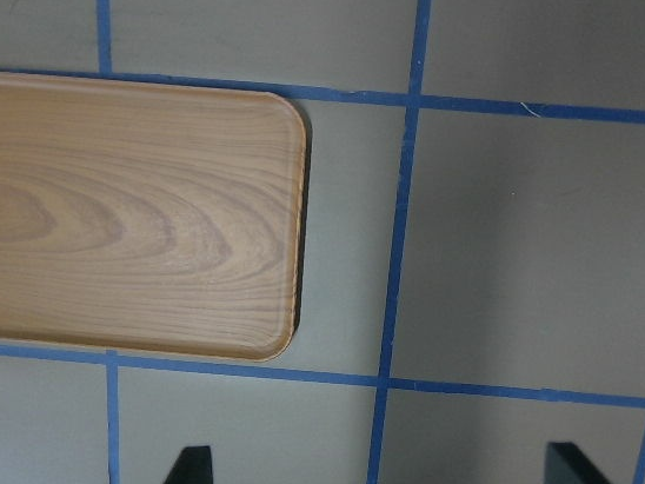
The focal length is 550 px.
To bring the fingertips to the tray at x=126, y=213, the gripper must move 0.19 meters to the left, 0.06 meters up and 0.30 meters forward.
